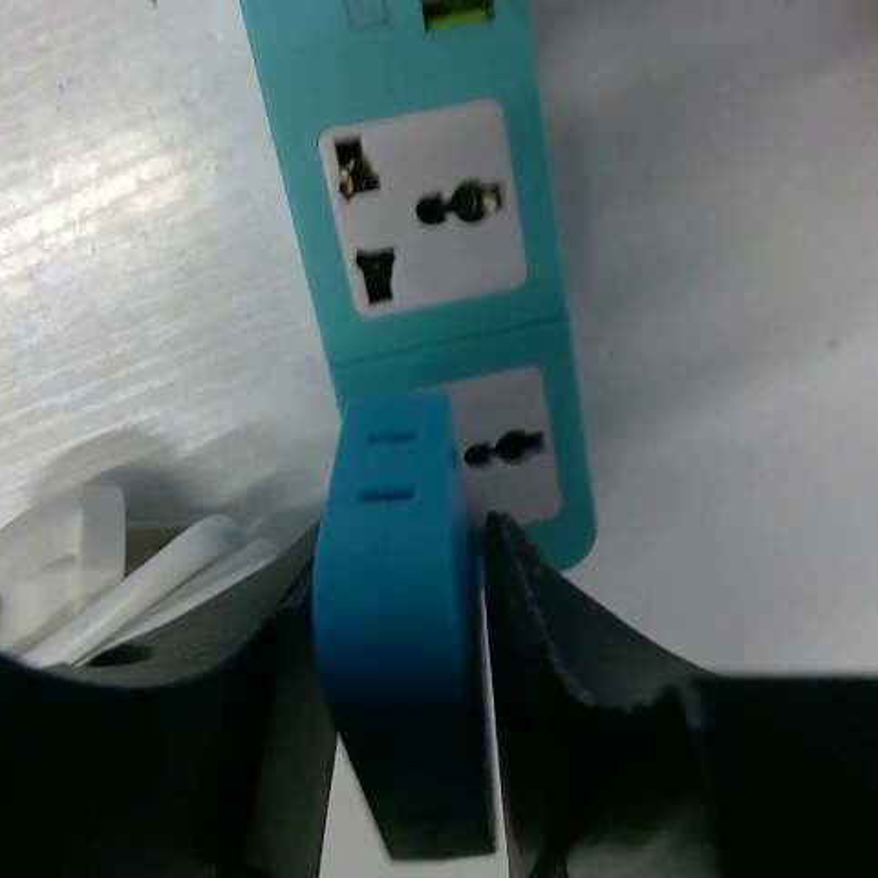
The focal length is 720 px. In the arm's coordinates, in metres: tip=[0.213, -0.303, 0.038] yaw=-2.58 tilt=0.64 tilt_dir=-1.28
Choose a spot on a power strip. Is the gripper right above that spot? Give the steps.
Power strip: at (401, 101)
Spot straight below the gripper: (420, 528)
Gap right in the image ≈ -0.003 m
Gap up in the image ≈ 0.082 m
Image right, in the arm's axes = (cos(yaw), sin(yaw)) = (cos(-2.58), sin(-2.58)) = (-0.846, -0.533)
Image up, in the arm's axes = (-sin(yaw), cos(yaw)) = (0.533, -0.846)
Move = gap right × image right + gap up × image up = -0.003 × (-0.846, -0.533) + 0.082 × (0.533, -0.846) = (0.046, -0.068) m
Goal = tip + move = (0.213, -0.303) + (0.046, -0.068) = (0.259, -0.371) m
Distance to move = √(0.046² + (-0.068)²) = 0.082 m
Lined up (within 0.02 m)? 0.082 ≥ 0.02, so no
